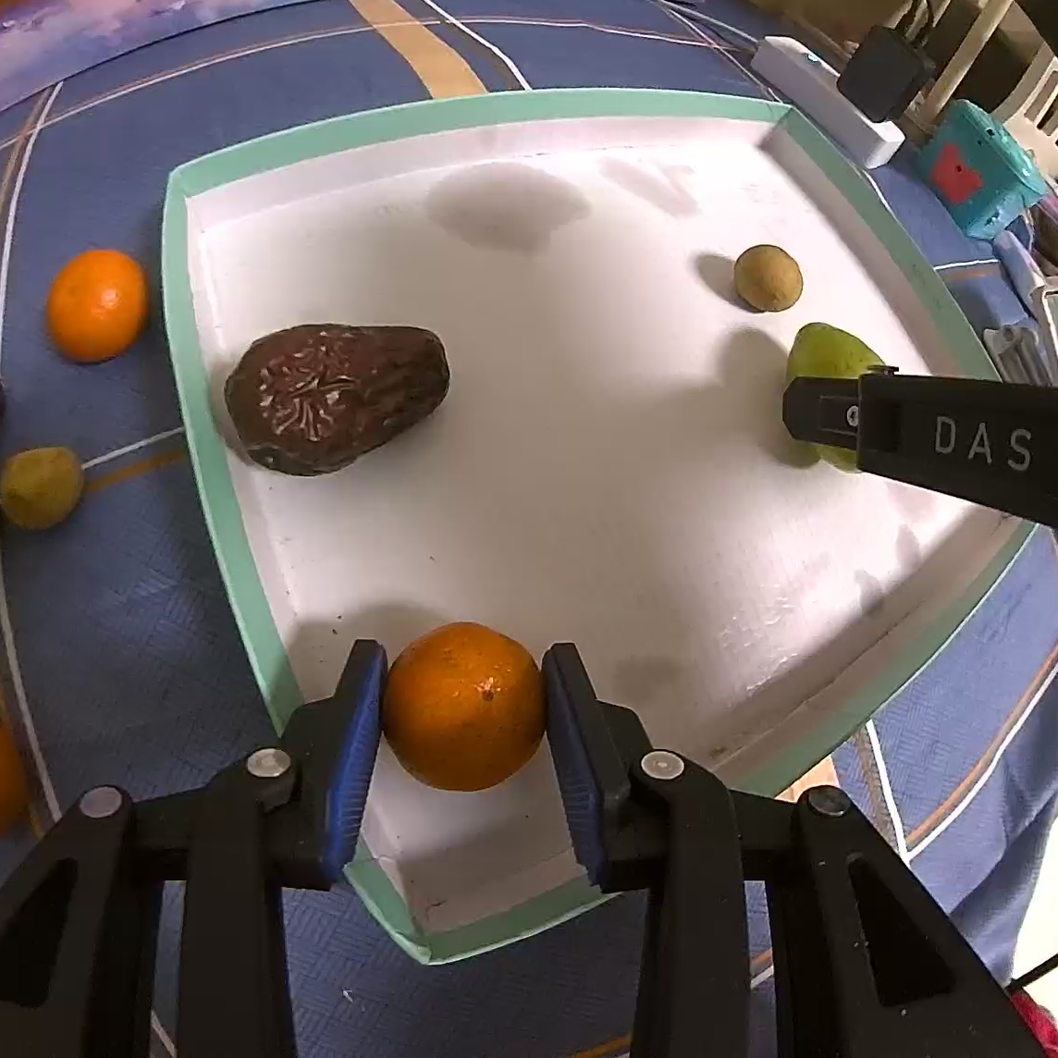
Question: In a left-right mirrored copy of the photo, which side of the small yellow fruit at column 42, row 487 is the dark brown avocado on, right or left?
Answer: left

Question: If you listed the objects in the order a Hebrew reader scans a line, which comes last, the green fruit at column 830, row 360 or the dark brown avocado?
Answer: the dark brown avocado

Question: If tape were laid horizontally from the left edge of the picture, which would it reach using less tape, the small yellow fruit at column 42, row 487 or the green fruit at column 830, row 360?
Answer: the small yellow fruit

